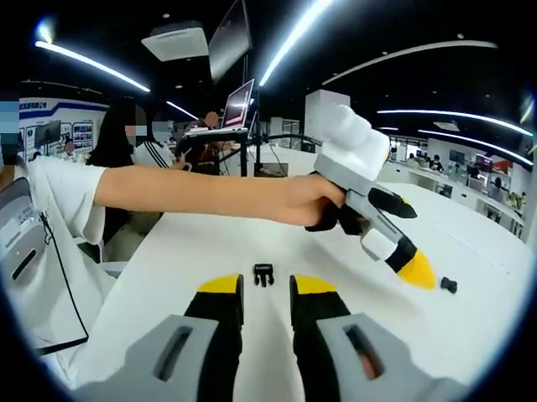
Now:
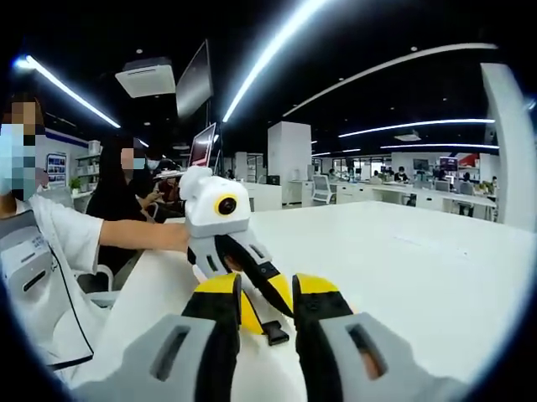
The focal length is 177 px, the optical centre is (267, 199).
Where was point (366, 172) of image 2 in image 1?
[401, 153]
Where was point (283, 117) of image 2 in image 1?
[322, 85]
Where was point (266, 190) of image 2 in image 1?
[301, 157]
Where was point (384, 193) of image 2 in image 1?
[420, 178]
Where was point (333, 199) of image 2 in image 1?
hidden
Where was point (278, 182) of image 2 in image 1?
[313, 150]
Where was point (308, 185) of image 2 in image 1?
hidden
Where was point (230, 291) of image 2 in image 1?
on the gripper
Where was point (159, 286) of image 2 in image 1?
[167, 274]
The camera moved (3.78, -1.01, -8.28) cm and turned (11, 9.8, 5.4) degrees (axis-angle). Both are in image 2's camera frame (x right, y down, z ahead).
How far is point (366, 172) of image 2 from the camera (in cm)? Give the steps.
Match in image 1: (401, 153)
Lens distortion: too large to triangulate
Estimated depth ~ 495.4 cm
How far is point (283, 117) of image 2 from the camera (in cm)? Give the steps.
Match in image 1: (322, 85)
Lens distortion: too large to triangulate
Estimated depth ~ 480.2 cm
